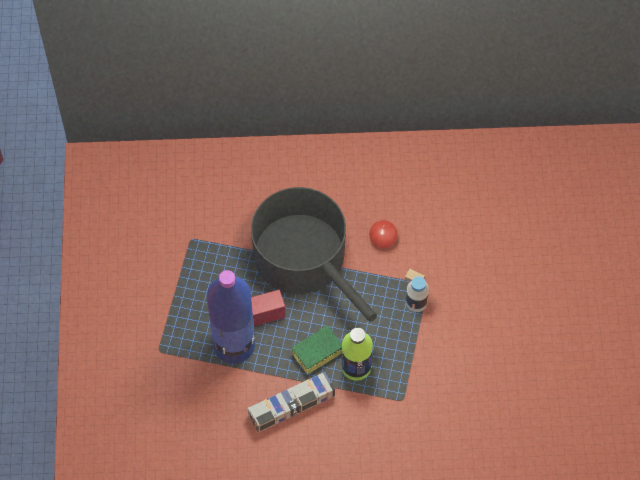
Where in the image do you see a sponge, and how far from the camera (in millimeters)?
(317, 349), 3645 millimeters

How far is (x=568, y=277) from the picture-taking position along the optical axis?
3759mm

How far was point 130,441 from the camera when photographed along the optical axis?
3585 millimetres

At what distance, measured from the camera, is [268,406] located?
357.8 centimetres

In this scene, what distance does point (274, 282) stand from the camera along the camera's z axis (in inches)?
146.54

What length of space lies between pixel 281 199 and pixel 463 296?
0.439 m

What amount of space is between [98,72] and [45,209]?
1182 millimetres

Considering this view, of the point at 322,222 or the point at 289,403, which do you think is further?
the point at 322,222

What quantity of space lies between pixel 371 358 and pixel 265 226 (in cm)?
40.4

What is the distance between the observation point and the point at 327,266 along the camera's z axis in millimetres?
3640

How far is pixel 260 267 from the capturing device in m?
3.721

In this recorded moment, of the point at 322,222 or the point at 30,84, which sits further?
the point at 30,84

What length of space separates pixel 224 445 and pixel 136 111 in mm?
819

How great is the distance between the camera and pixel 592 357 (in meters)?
3.671

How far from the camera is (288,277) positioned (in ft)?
12.044

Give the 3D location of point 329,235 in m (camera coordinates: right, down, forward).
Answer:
(0.021, -0.010, 3.802)

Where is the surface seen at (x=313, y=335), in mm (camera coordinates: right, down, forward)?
(-14, 199, 3660)

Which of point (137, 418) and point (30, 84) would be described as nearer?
point (137, 418)
